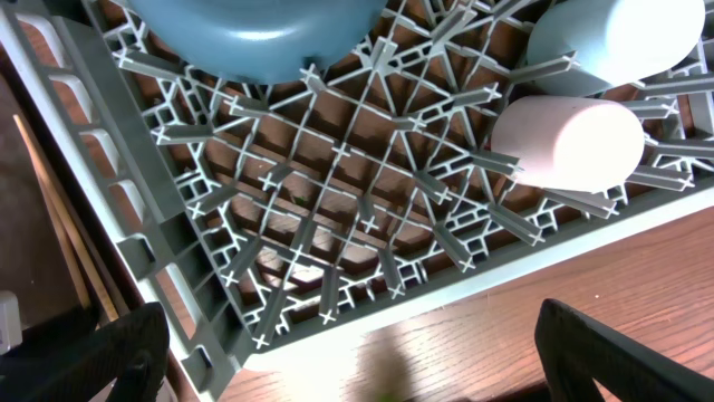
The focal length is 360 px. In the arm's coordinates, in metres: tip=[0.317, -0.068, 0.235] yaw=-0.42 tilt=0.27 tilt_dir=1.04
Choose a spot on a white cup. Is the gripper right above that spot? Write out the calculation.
White cup: pixel (573, 137)
Going straight down, the gripper lands at: (347, 197)
Gap right in the picture ≈ 0.140 m
Gap up in the picture ≈ 0.052 m
Picture right, in the arm's axes = (cos(yaw), sin(yaw)) = (cos(-0.42), sin(-0.42)) = (0.913, -0.408)
Picture up, in the arm's axes = (-sin(yaw), cos(yaw)) = (0.408, 0.913)
Move = gap right × picture right + gap up × picture up = 0.140 × (0.913, -0.408) + 0.052 × (0.408, 0.913) = (0.149, -0.010) m
Target = tip + move = (0.317, -0.068) + (0.149, -0.010) = (0.466, -0.078) m
Length of the move = √(0.149² + (-0.010)²) = 0.149 m
Lined up (within 0.02 m)? 0.149 ≥ 0.02, so no
